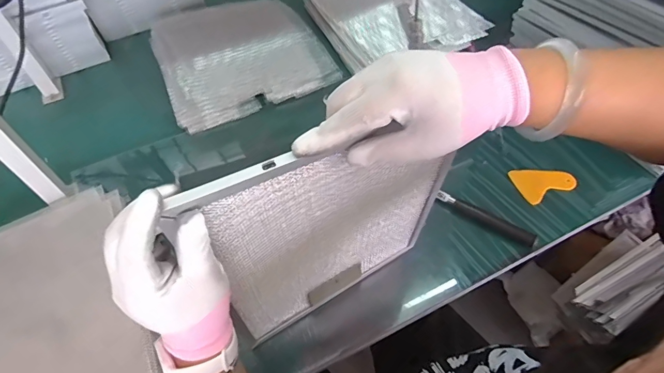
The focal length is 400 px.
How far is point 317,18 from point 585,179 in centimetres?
67.8

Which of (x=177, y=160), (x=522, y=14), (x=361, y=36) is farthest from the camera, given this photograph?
(x=177, y=160)

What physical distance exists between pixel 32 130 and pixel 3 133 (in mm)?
408

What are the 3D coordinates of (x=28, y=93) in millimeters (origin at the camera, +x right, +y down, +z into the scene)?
(-655, -201, 861)

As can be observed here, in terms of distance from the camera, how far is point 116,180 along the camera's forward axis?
107.3cm

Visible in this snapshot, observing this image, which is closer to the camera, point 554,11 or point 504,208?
point 554,11

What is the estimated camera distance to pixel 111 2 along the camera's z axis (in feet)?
2.940

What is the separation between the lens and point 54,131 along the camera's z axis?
90.0 cm

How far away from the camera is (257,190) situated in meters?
0.306

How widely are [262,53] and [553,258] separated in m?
1.035

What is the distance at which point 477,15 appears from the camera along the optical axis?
2.808 ft

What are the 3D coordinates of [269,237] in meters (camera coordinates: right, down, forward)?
(-0.058, 0.048, 0.368)

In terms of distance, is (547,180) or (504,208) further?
(504,208)

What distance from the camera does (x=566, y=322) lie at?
34.08 inches

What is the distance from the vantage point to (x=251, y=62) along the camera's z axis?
80.5cm

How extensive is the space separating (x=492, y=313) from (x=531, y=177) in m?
0.678

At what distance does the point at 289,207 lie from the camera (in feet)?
1.129

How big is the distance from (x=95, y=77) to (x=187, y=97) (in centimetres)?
33.8

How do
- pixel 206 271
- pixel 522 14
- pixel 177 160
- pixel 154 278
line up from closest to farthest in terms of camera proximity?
1. pixel 154 278
2. pixel 206 271
3. pixel 522 14
4. pixel 177 160

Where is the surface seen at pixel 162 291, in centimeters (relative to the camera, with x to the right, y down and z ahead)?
(-11.5, 7.2, 27.1)

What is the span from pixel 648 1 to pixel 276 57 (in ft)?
2.019

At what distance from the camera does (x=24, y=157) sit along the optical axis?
570mm

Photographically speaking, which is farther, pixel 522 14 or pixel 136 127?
pixel 136 127
